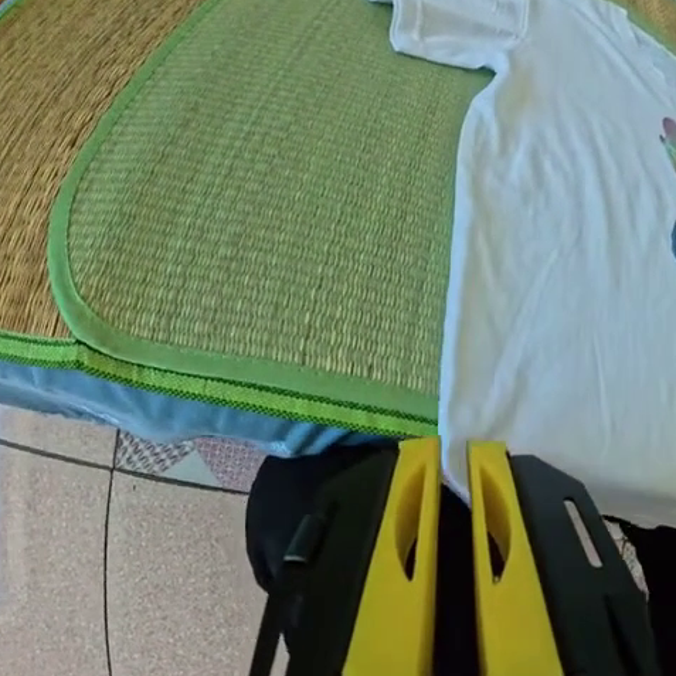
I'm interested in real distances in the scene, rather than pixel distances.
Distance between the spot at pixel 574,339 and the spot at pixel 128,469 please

80.7 cm

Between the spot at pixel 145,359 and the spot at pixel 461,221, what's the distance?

21.7 cm

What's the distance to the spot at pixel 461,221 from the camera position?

27.6 cm

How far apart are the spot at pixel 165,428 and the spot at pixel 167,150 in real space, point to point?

17.8 cm

